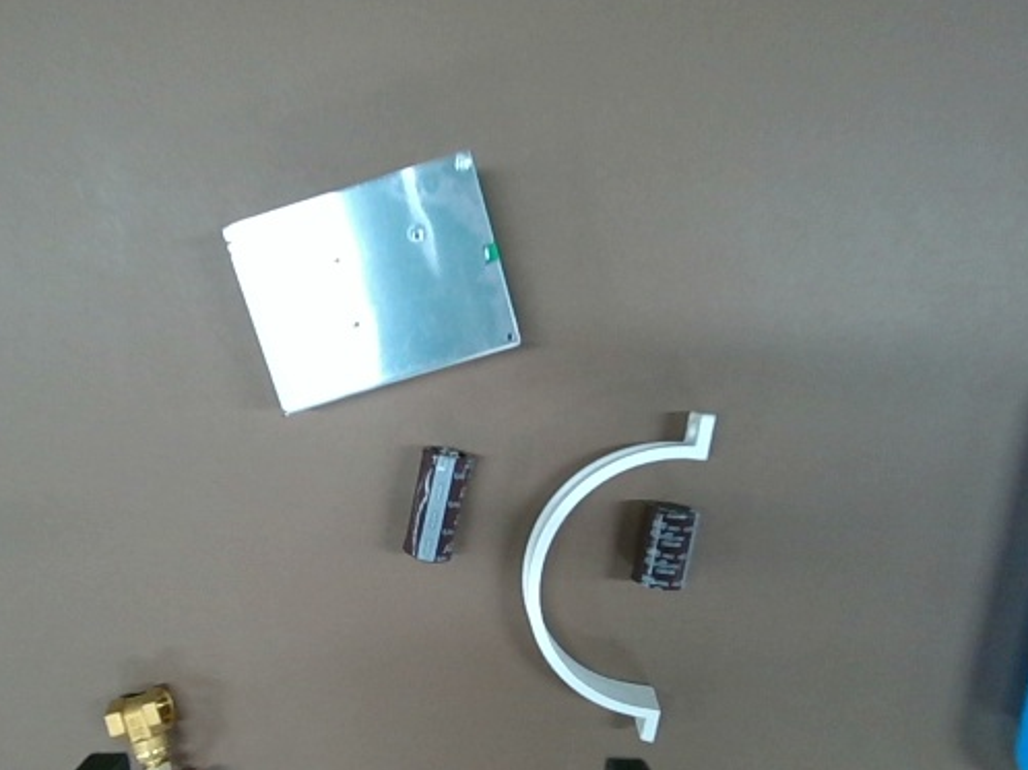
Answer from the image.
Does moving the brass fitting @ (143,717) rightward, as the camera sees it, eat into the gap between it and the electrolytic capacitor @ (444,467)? yes
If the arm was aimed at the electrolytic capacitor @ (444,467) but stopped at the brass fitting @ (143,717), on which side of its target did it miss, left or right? left
